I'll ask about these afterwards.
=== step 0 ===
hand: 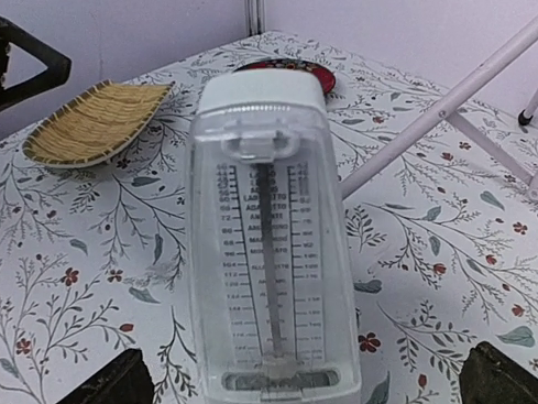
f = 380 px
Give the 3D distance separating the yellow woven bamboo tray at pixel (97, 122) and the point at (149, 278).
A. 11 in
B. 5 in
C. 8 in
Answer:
A.
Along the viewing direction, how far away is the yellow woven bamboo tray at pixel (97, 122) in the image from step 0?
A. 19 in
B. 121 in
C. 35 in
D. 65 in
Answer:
A.
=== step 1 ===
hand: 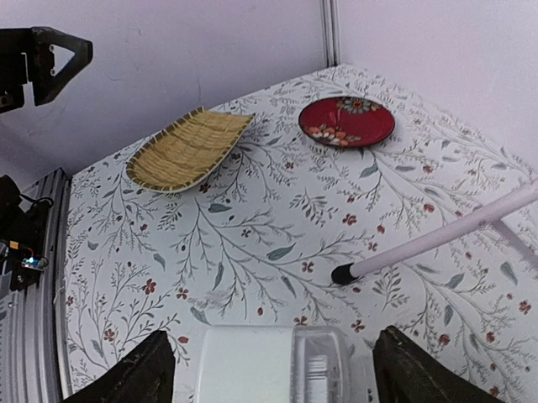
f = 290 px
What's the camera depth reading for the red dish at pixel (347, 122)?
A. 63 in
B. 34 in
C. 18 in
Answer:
C.
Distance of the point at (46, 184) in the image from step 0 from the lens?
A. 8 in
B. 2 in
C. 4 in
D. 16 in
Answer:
D.
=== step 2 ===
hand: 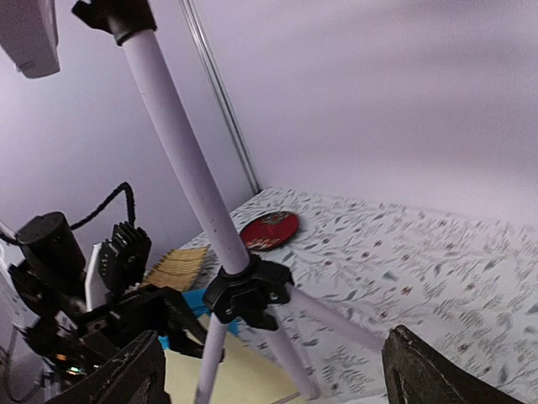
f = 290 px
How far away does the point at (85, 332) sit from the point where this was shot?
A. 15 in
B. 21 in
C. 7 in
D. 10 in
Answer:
C.
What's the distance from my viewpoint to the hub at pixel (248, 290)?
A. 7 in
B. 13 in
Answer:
A.
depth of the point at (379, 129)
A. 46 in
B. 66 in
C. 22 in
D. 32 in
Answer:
C.
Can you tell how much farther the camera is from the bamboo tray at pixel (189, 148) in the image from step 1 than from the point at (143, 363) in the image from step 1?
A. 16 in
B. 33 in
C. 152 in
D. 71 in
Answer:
A.
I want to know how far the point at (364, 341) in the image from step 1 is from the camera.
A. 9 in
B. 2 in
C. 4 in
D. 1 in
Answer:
A.
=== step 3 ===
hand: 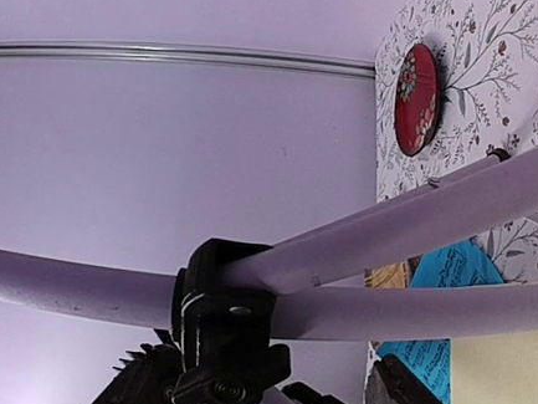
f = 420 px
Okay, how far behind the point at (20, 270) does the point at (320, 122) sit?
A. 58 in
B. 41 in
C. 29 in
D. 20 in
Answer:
C.
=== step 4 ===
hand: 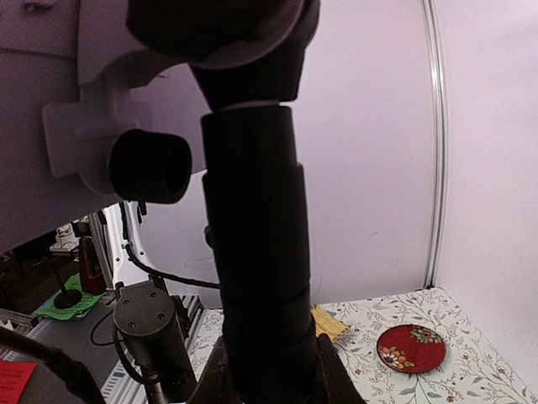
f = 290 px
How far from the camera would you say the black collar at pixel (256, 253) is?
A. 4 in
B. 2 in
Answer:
B.
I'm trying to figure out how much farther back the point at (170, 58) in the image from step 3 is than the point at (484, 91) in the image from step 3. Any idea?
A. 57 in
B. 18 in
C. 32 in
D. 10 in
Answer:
B.
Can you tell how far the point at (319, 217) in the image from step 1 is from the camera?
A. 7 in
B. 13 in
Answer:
B.
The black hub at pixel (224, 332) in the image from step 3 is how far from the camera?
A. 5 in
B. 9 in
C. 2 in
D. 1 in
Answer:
A.
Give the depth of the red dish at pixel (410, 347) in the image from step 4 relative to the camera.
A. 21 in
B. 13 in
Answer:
A.
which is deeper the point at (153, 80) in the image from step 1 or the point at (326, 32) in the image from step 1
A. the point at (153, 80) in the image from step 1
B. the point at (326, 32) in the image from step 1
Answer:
B.
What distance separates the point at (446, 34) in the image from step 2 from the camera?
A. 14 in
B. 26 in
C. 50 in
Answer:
A.
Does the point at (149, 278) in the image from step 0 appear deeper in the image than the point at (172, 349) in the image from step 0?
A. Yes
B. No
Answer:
A.
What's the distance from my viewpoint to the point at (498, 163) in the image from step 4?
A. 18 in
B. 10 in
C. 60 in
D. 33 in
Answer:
A.
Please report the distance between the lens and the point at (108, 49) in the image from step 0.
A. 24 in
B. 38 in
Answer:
A.
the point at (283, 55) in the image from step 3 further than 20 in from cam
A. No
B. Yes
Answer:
B.
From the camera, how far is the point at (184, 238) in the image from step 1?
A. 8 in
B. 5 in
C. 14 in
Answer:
C.
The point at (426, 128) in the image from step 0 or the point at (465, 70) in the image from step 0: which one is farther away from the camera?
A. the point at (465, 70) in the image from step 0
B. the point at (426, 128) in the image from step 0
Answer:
A.
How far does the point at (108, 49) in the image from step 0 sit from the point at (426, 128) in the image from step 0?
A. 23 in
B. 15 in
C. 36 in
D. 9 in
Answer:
A.
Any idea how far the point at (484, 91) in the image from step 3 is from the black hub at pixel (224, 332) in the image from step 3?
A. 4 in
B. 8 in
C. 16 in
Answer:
C.
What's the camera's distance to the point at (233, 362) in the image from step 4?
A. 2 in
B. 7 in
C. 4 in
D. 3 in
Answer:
D.
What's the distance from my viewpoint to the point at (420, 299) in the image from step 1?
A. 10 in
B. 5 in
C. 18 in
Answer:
A.
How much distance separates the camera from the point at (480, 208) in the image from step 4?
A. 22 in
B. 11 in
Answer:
A.
